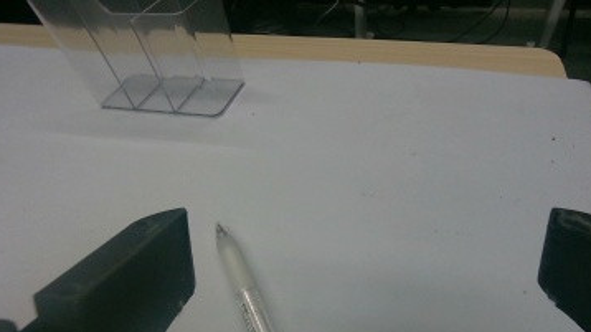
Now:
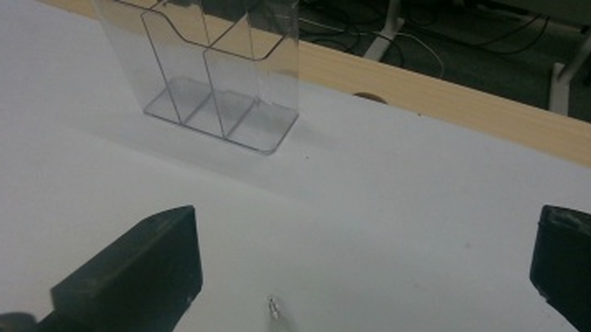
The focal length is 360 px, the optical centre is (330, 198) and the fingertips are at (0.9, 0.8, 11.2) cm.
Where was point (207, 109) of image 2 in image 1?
[157, 94]
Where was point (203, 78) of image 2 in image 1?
[150, 71]
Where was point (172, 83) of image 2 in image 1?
[125, 83]
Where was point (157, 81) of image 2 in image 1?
[111, 83]
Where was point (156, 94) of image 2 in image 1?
[111, 92]
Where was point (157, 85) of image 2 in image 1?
[112, 85]
